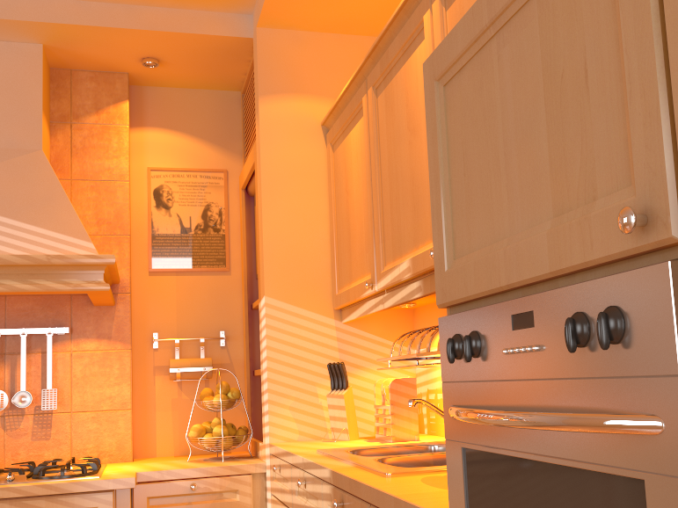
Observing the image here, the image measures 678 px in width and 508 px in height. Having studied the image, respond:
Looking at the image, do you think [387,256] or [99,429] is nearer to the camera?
[387,256]

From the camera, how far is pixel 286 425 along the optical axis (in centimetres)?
294

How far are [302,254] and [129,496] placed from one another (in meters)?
1.09

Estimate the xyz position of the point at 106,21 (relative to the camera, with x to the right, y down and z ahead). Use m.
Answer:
(-0.91, -0.91, 3.14)

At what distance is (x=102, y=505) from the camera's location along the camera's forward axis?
106 inches

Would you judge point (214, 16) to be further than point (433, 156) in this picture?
Yes

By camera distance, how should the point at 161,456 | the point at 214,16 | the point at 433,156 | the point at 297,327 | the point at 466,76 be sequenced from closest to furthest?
the point at 466,76 → the point at 433,156 → the point at 297,327 → the point at 214,16 → the point at 161,456

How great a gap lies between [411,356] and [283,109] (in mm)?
1319

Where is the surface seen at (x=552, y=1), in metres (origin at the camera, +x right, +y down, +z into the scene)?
(0.25, -0.29, 0.91)

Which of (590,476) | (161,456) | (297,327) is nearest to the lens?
(590,476)

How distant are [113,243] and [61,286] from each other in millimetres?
614

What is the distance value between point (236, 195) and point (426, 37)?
1.88 meters

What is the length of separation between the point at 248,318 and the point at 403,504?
7.50ft

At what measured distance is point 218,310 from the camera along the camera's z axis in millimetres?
3649

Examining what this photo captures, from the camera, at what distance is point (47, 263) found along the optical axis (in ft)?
9.30

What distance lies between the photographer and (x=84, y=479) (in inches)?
107

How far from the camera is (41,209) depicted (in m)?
3.01

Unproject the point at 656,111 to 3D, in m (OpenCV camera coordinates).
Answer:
(0.29, -0.13, 0.70)

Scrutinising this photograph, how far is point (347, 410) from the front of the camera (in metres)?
2.85

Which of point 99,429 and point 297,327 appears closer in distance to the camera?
point 297,327

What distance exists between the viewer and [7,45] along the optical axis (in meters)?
3.23

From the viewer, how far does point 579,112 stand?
0.85 metres

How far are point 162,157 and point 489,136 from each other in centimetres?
284
